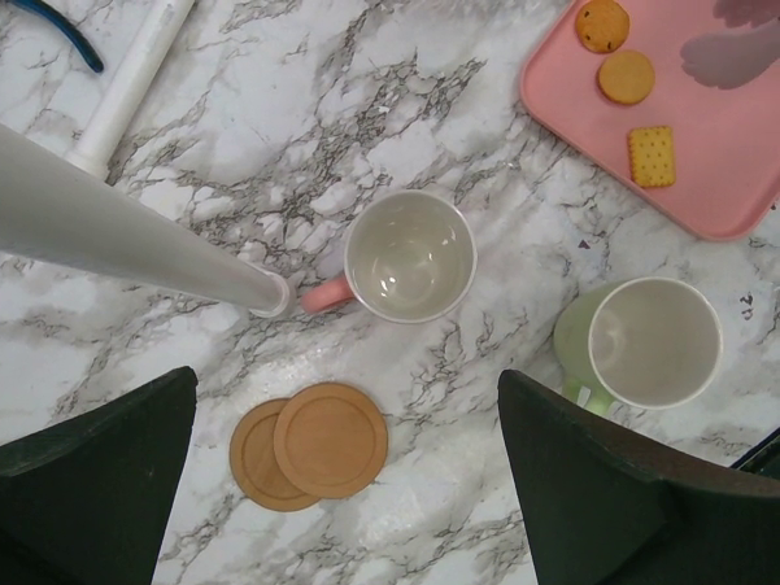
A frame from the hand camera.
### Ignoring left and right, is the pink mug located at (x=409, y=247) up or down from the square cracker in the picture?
down

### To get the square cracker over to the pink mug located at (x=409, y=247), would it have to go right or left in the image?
left

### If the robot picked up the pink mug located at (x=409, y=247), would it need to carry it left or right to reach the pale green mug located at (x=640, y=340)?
right

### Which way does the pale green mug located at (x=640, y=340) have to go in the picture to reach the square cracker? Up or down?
up

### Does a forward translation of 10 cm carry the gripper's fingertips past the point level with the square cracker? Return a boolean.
false

